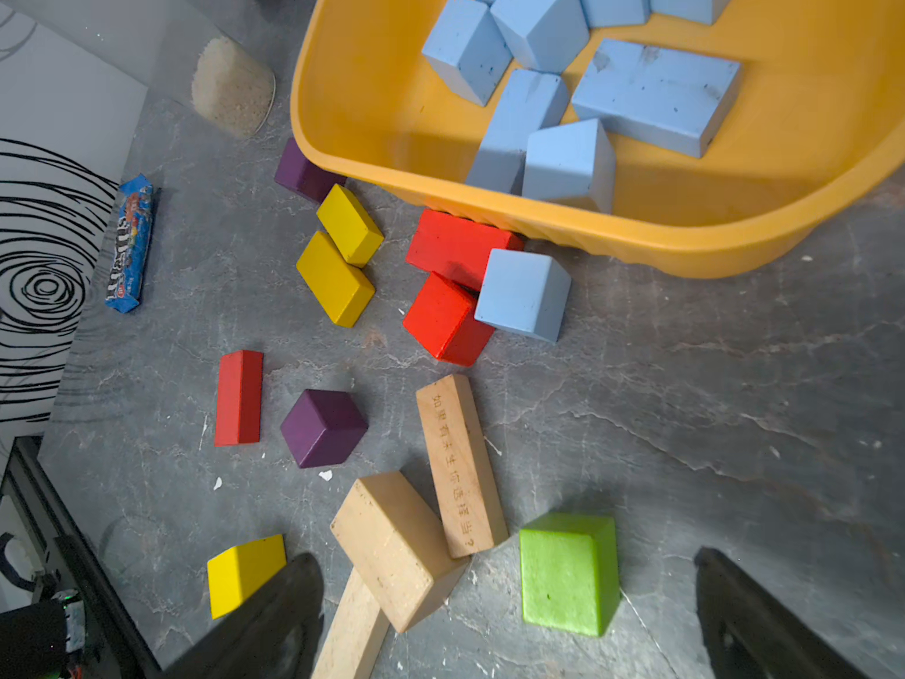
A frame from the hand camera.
In image terms, the vertical direction the green block at pixel x=567, y=544 must move to reach the red block at pixel x=242, y=365 is up.
The yellow bin at pixel x=854, y=68 is placed, relative to the red block at pixel x=242, y=365, to the right in this shot.
Vertical direction in the photo, the yellow bin at pixel x=854, y=68 to the green block at pixel x=567, y=544: down.
From the camera's view, relative to the green block at pixel x=567, y=544, the red block at pixel x=242, y=365 is on the left.
the depth move for the green block at pixel x=567, y=544 to reach the red block at pixel x=242, y=365, relative to the camera, is farther
In distance from the camera, the yellow bin at pixel x=854, y=68 compared with the red block at pixel x=242, y=365 is closer.
